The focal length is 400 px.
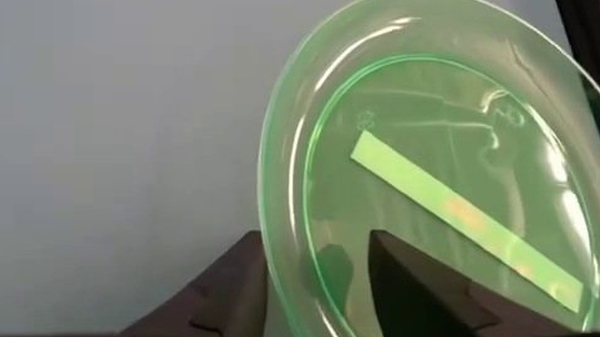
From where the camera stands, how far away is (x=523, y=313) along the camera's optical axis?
65mm

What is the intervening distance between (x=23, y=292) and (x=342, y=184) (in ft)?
0.274

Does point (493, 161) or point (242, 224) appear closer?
point (242, 224)

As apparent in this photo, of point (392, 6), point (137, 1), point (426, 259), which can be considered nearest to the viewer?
point (426, 259)

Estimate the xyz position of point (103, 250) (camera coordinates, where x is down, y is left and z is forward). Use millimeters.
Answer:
(19, 44, 88)

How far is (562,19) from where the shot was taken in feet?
0.620

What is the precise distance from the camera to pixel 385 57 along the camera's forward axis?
139 mm

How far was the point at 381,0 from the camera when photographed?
0.462 ft

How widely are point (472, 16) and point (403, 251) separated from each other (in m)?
0.108

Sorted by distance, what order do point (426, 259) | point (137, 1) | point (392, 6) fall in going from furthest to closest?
point (392, 6), point (137, 1), point (426, 259)

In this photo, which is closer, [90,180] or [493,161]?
[90,180]

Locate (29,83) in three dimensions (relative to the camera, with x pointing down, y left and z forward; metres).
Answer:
(-0.020, 0.064, 0.092)

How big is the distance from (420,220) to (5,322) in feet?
0.360

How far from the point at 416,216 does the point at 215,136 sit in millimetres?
65

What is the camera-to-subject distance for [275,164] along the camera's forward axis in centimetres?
11.2

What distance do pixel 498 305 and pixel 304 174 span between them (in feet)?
0.201

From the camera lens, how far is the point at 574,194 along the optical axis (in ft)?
0.511

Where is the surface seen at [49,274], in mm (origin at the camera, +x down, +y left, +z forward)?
(22, 53, 80)

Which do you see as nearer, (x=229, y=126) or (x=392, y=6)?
(x=229, y=126)

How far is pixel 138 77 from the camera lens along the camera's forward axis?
0.338ft

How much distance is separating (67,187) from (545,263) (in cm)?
14.9

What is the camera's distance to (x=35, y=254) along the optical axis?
0.080m

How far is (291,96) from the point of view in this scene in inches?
4.72
